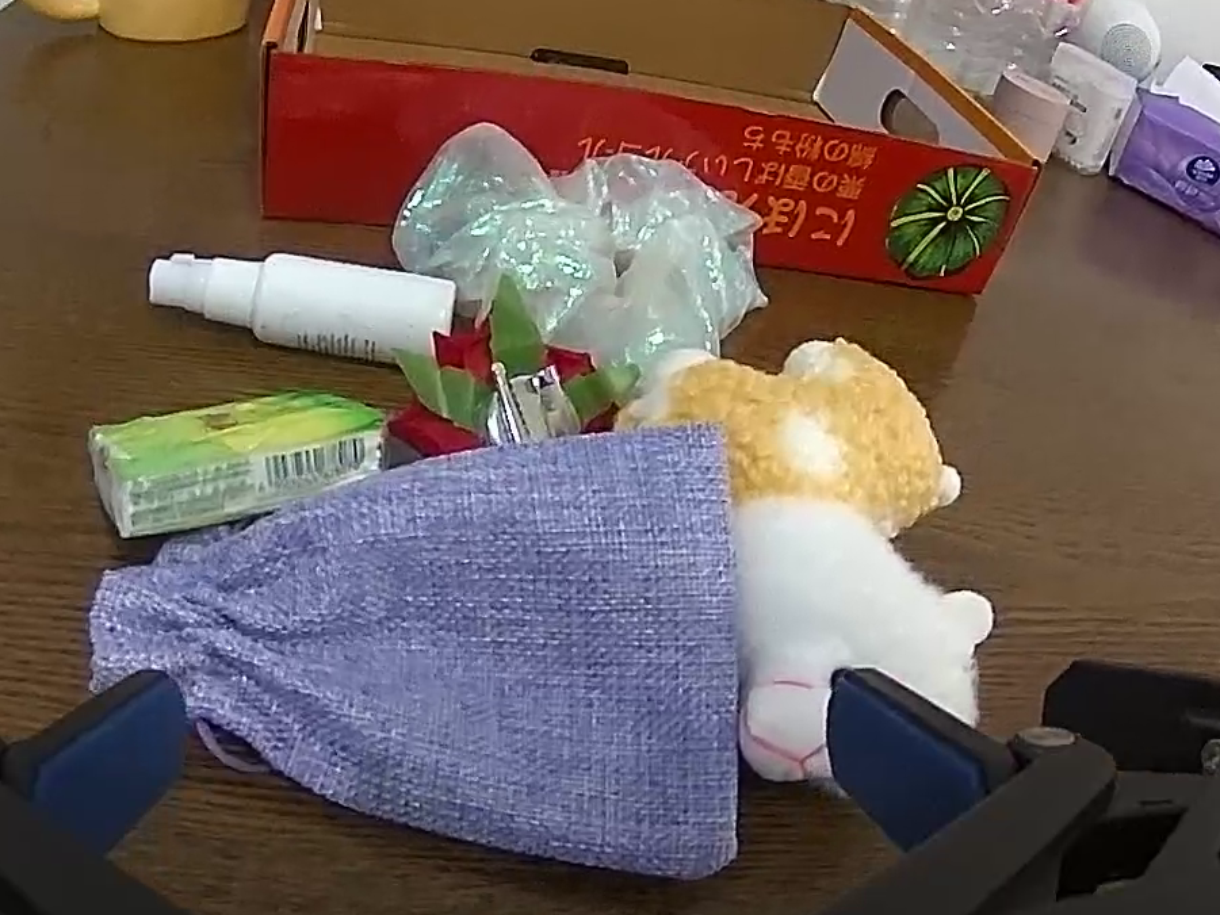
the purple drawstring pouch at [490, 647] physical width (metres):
0.074
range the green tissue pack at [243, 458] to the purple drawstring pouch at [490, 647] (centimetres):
7.0
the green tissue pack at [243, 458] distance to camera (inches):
8.8
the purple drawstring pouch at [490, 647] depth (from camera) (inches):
8.4
